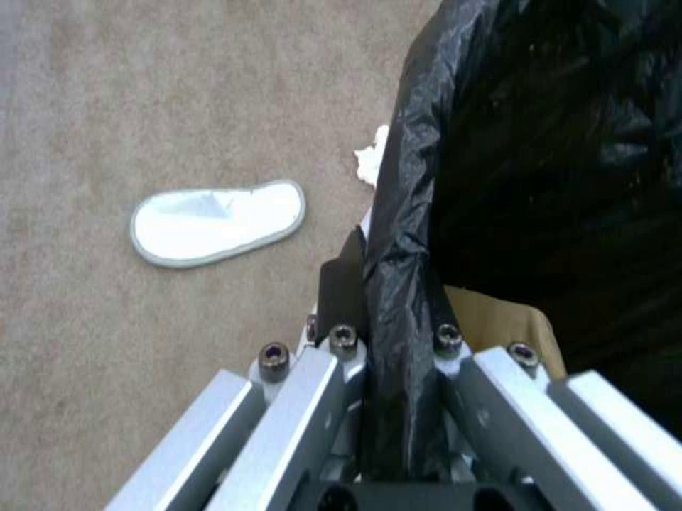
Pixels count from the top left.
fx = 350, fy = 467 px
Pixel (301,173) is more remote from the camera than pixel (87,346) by 15.7 cm.
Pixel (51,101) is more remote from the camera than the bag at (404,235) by 54.1 cm.
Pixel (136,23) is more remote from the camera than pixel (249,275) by 21.5 cm.
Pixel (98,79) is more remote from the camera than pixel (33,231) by 14.3 cm.
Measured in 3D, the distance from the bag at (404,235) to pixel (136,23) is 88.9 cm.
